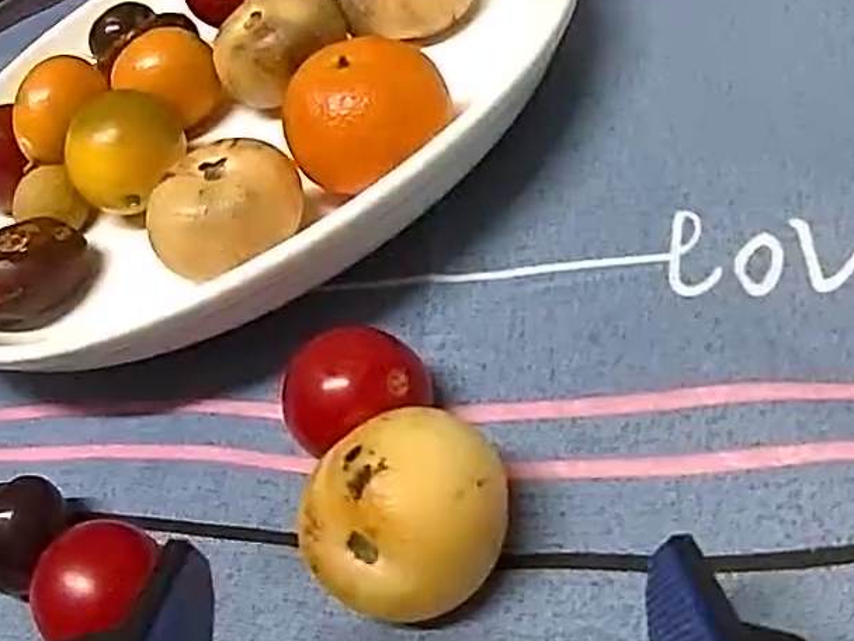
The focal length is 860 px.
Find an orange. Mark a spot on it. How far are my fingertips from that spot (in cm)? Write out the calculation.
Where the fingertips would meet: pixel (441, 573), depth: about 12.9 cm
Orange: pixel (363, 106), depth: about 20.5 cm
Ahead = object depth - fingertip depth = 20.5 - 12.9 = 7.6 cm
Right of the fingertips: about -1.8 cm
Down from the fingertips: about -9.2 cm
Total distance = sqrt(ahead^2 + right^2 + down^2) = sqrt(7.6^2 + (-1.8)^2 + (-9.2)^2) = 12.1 cm
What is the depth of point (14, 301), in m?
0.23
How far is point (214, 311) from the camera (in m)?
0.19
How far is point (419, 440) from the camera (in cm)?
14.1
